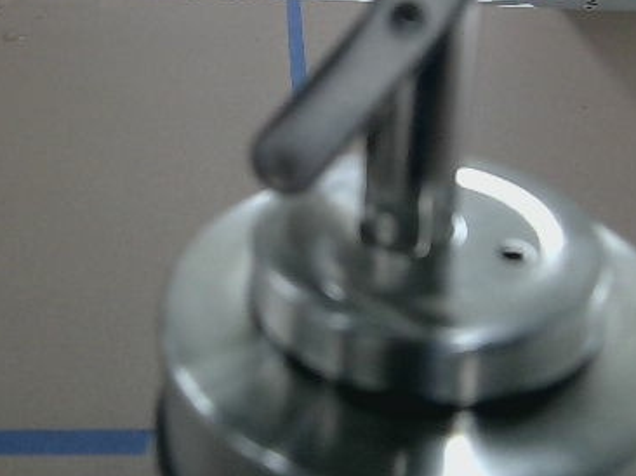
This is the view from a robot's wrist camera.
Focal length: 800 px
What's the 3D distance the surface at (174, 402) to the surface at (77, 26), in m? 0.432 m
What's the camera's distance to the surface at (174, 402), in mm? 155 mm
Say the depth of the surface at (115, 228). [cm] 36.4 cm
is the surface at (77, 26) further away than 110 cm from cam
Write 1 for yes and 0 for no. 0
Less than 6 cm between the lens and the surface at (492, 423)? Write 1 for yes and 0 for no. 0
